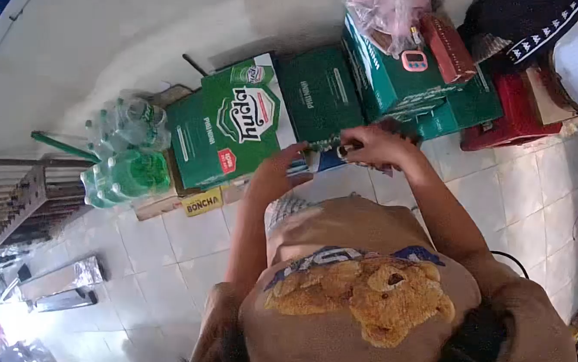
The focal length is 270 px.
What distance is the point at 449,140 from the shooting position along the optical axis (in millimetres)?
1310

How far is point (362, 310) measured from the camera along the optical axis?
18.4 cm

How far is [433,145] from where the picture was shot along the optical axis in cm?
133.3

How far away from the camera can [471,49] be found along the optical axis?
702mm

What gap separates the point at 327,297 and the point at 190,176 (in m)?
0.947

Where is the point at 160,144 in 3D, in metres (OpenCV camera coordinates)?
(-0.556, -0.160, 1.038)

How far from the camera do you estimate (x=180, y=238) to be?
1413 millimetres

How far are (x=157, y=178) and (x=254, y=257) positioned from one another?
74.0 cm

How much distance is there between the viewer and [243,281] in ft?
1.286

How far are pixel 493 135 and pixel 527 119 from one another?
0.564 feet

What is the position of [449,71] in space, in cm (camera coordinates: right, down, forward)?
(40.1, -29.7, 55.2)

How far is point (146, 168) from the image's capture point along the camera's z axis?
881mm

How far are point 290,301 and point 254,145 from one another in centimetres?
81.2

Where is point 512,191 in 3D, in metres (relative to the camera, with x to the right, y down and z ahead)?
(1.340, 0.041, 1.182)

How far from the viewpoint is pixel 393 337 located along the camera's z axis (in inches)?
6.15

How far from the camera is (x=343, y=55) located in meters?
0.873
